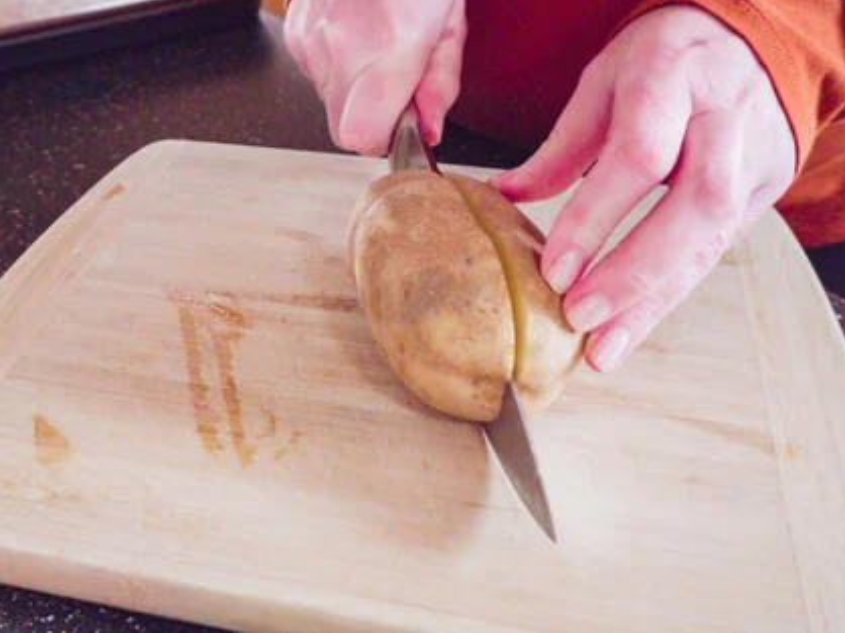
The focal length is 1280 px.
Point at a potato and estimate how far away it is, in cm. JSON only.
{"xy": [459, 294], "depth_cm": 48.1}
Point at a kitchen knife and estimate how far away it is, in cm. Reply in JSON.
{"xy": [510, 413], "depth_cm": 47.3}
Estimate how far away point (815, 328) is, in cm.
54.7
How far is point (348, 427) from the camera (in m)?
0.50
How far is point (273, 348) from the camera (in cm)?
53.7
